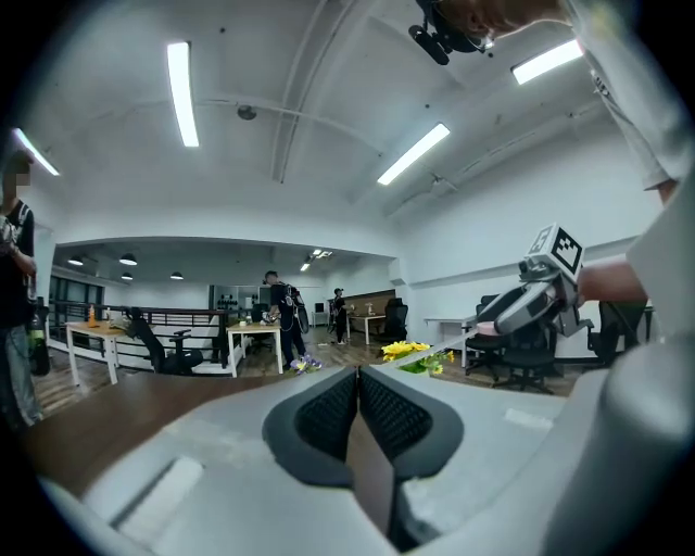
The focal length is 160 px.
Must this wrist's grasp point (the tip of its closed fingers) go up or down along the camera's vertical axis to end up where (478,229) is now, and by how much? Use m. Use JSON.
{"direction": "up", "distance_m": 0.919}

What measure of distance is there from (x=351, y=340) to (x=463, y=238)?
3.756m

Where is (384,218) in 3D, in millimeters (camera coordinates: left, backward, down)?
(-773, -3628, -1485)

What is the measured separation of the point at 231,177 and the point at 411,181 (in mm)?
3233

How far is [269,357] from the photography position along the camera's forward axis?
291.5cm

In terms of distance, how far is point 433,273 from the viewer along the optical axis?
3.006 m

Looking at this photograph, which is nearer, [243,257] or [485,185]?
[485,185]

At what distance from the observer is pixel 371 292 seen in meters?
4.796

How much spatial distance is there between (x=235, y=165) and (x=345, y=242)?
2490 millimetres

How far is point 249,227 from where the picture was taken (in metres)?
2.339

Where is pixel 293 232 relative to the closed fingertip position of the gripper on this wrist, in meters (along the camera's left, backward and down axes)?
(1.013, -2.566, -0.911)

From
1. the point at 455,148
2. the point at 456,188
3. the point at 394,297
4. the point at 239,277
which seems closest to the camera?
the point at 455,148

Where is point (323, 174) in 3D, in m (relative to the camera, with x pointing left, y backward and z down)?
(0.523, -2.635, -1.971)

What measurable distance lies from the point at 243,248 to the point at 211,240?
336.2 centimetres

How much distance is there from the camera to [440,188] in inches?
98.79

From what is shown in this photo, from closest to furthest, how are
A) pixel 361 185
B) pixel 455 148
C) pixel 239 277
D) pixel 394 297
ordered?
pixel 455 148
pixel 361 185
pixel 394 297
pixel 239 277

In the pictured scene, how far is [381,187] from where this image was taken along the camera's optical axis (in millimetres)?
2881

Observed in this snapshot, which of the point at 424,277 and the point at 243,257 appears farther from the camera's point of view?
the point at 243,257

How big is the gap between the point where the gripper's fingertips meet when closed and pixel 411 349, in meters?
0.421

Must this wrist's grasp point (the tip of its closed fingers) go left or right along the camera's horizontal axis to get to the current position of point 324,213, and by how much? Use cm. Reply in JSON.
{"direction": "left", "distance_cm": 53.9}

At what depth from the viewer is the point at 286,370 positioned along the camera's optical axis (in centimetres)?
229.2

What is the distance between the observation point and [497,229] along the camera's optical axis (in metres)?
1.953

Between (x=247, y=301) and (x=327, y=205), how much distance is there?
4.478 metres

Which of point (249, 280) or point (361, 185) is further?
point (249, 280)

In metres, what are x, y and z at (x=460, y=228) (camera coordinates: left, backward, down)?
(-1.908, -2.476, -0.943)

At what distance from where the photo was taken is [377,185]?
2629mm

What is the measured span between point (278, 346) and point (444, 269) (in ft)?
10.305
